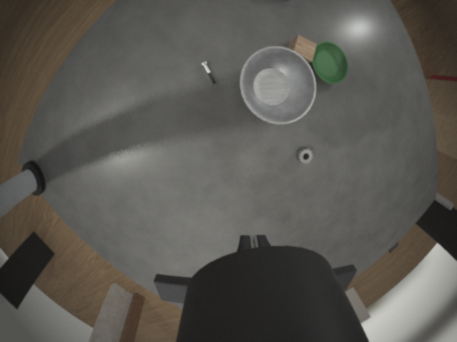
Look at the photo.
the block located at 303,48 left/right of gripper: Right.
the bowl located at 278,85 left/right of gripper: Right.
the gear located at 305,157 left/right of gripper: Right.
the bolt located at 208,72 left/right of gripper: Left.
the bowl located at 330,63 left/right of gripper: Right.
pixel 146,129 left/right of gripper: Left.
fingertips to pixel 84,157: 358 mm.
